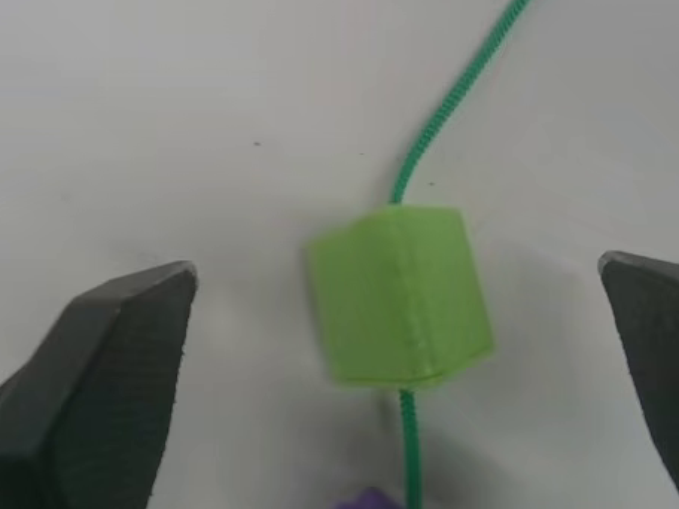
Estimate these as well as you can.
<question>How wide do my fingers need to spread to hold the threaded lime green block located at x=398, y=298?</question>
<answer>1.1in</answer>
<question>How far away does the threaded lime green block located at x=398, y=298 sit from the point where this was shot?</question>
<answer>3.5in</answer>
